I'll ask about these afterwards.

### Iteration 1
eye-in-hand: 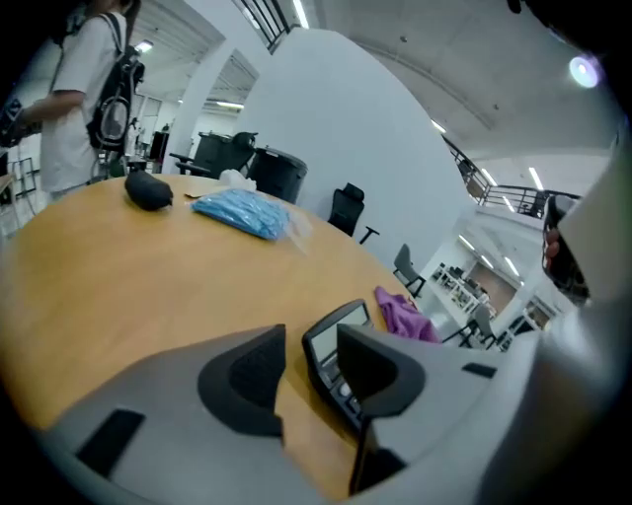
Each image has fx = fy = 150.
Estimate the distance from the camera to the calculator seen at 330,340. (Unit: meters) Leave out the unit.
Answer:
0.13

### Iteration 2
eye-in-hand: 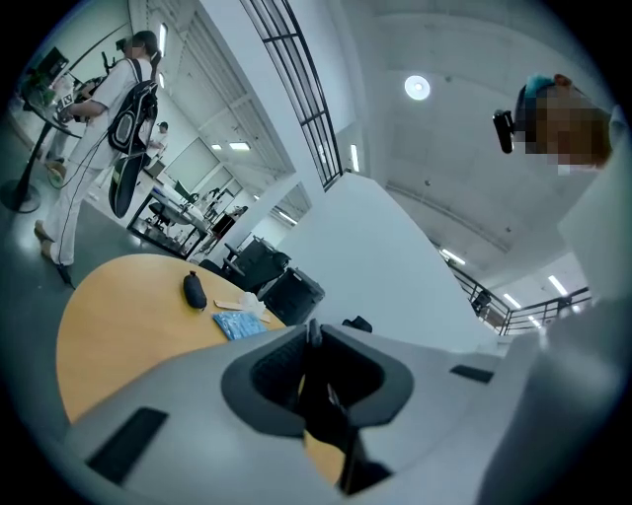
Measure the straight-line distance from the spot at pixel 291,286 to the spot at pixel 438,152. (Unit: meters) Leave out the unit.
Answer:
5.53
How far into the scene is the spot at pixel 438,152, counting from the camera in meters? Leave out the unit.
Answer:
3.20
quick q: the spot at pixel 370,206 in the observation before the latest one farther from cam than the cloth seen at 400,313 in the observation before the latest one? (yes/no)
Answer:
Yes.
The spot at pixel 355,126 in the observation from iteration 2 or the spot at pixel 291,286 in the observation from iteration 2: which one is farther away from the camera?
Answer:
spot at pixel 355,126 in the observation from iteration 2
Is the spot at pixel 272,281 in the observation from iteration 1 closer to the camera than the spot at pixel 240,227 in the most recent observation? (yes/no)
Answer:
Yes.
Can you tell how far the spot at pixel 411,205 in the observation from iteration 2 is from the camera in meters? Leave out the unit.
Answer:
5.51
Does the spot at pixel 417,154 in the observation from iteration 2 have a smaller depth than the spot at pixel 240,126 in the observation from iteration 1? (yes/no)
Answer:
No.
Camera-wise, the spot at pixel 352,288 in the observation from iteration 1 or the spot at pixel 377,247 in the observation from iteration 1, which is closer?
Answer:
spot at pixel 352,288 in the observation from iteration 1
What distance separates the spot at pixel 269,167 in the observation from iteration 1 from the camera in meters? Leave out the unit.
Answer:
1.34
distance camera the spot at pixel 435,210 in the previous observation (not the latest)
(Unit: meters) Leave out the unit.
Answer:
1.88
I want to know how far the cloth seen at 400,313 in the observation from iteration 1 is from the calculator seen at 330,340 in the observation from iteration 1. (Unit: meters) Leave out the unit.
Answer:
0.18
